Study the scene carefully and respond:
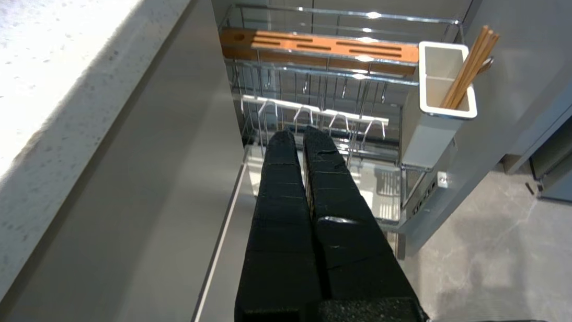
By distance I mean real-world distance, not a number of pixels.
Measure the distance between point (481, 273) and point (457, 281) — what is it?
7.3cm

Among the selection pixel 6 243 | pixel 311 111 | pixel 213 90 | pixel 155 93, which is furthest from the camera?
pixel 311 111

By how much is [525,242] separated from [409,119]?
66.1 cm

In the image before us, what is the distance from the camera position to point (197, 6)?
1.104 ft

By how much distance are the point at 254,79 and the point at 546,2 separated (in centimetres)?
44.8

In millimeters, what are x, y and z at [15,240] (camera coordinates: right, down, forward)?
(-124, 36, 148)

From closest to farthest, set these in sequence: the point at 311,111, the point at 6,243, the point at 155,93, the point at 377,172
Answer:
the point at 6,243, the point at 155,93, the point at 311,111, the point at 377,172

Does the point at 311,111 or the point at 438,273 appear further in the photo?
the point at 438,273

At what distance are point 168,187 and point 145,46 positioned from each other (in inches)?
5.95

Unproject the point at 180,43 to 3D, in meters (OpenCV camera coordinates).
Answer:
(-0.100, -0.110, 0.311)

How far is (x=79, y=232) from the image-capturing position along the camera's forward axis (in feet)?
0.701

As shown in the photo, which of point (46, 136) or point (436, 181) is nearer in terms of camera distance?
point (46, 136)

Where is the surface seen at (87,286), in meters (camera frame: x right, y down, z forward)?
(-0.139, 0.087, 0.229)

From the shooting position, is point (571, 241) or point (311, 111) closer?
point (311, 111)

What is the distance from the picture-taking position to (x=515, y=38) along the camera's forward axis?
1.514ft

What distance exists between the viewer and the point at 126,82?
0.692 feet

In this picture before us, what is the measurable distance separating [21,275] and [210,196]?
11.41 inches

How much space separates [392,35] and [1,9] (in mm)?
732

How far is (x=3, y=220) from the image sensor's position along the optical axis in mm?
140

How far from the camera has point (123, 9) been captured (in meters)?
0.205

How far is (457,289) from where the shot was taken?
91.5 centimetres

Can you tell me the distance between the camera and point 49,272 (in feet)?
0.639

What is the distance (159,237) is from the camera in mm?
326
